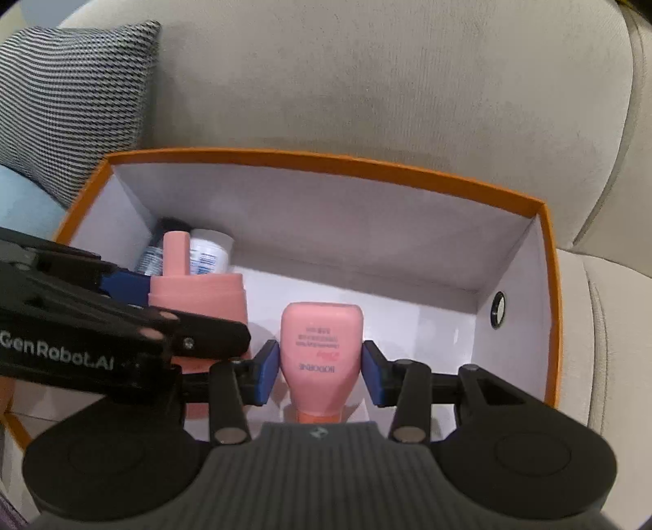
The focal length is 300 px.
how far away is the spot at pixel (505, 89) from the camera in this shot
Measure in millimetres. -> Approximately 152 millimetres.
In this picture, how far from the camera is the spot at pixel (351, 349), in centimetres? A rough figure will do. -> Approximately 12 centimetres.
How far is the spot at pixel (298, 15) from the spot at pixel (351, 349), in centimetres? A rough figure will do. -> Approximately 22 centimetres.
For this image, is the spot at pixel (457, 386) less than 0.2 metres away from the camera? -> Yes.
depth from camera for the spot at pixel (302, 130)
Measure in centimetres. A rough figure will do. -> Approximately 24 centimetres.
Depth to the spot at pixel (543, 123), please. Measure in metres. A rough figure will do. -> Approximately 0.16 metres.
